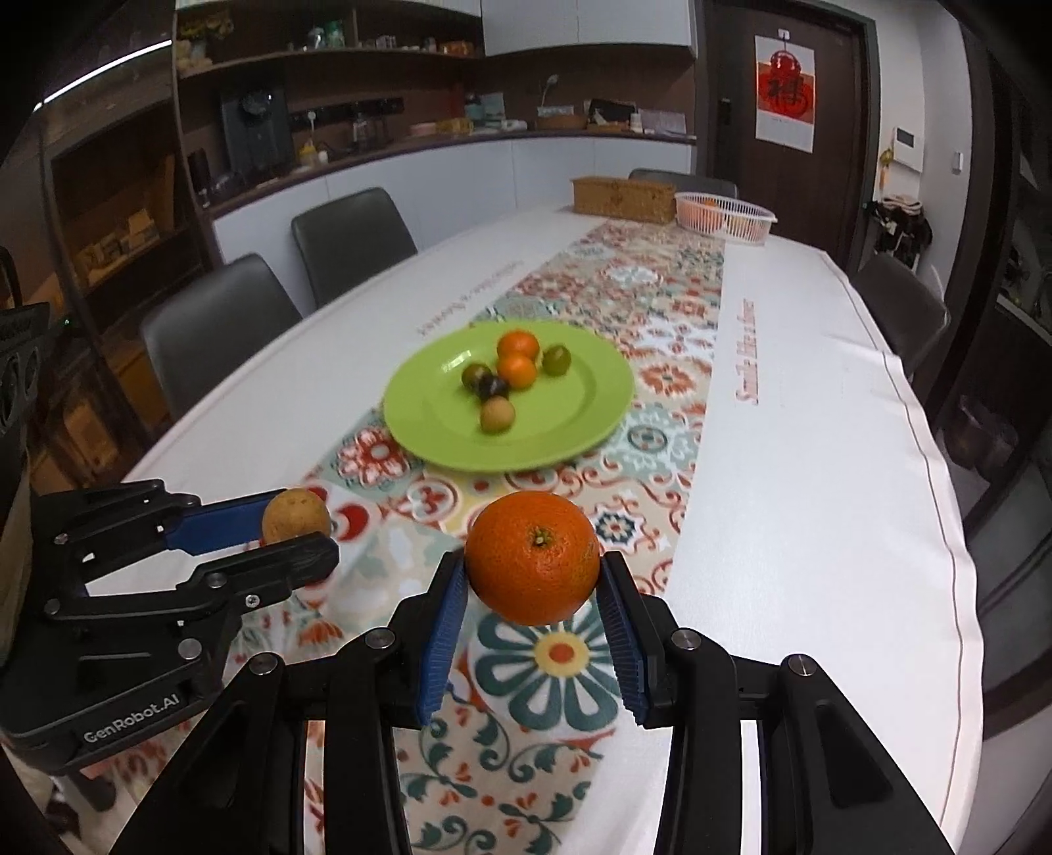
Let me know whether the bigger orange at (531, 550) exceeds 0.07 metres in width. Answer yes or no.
No
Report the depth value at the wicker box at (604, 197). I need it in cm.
Roughly 86.8 centimetres from the viewpoint.
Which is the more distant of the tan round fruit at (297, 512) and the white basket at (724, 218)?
The white basket sits farther back.
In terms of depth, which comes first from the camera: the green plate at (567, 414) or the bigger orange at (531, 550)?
The bigger orange sits closer.
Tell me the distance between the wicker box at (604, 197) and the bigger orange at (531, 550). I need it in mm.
Somewhere around 1029 millimetres.
